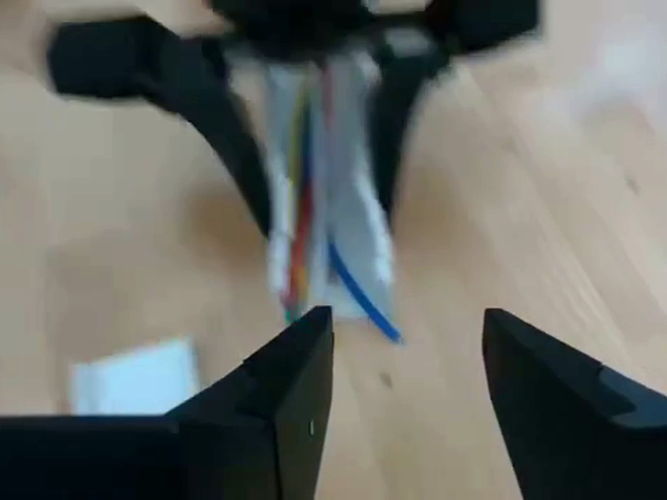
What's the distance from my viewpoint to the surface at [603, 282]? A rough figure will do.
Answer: Roughly 22 cm
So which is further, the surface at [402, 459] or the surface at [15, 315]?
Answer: The surface at [15, 315]
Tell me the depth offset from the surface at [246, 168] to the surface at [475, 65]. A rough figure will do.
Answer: Roughly 9 cm
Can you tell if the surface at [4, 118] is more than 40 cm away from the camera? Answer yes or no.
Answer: No
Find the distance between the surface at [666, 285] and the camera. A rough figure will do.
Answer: Roughly 21 cm
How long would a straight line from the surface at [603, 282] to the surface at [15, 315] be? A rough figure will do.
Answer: Roughly 28 cm
